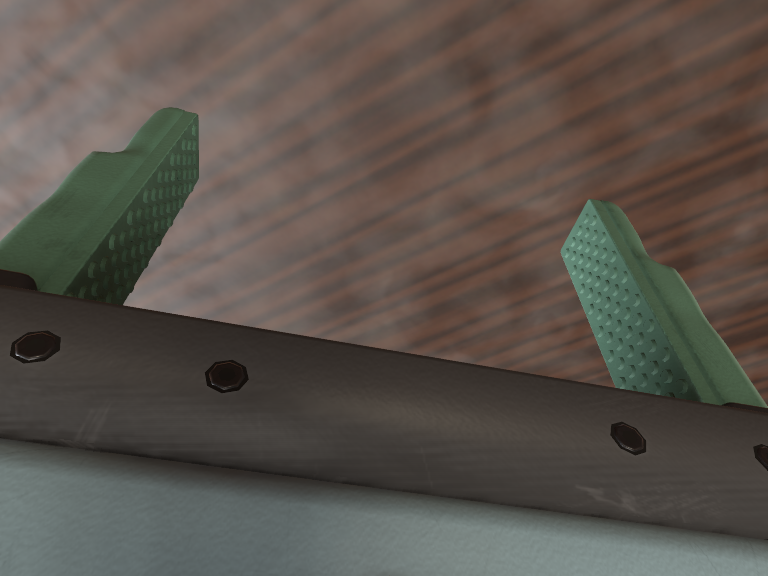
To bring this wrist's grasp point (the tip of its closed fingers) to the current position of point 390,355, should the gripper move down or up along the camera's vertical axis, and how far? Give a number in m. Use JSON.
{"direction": "down", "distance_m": 0.038}

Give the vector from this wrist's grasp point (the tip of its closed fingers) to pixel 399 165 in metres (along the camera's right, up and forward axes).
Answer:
(0.004, 0.030, 0.102)

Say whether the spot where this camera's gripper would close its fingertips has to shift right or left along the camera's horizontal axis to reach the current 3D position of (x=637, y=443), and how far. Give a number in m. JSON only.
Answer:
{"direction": "right", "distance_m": 0.029}

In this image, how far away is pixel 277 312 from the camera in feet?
1.035

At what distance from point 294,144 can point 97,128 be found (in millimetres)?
92

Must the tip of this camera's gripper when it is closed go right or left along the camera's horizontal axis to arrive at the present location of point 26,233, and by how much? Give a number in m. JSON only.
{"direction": "left", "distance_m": 0.064}

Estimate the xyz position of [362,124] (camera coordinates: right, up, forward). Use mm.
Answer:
(-10, 75, 239)

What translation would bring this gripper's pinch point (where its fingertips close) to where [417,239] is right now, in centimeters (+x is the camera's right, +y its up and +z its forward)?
(1.5, -0.3, 12.9)

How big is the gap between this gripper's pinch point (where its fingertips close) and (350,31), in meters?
0.101

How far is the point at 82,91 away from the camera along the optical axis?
23.1 centimetres

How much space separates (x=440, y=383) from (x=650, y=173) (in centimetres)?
23.2

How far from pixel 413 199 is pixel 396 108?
0.156 ft

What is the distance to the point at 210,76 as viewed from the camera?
0.226m

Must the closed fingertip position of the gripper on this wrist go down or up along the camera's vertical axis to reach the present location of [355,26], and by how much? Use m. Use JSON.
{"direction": "up", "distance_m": 0.078}

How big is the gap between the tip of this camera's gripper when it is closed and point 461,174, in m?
0.113

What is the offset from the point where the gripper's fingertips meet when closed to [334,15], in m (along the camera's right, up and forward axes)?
(-0.023, 0.081, 0.060)

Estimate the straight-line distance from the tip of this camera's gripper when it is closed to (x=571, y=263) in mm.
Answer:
57

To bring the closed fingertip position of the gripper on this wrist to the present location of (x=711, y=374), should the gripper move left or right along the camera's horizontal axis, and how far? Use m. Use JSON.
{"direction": "right", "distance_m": 0.059}

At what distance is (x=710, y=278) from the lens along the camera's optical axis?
0.293 m

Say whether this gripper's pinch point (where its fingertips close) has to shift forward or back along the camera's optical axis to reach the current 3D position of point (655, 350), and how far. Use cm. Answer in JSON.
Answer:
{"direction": "back", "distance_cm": 4.0}
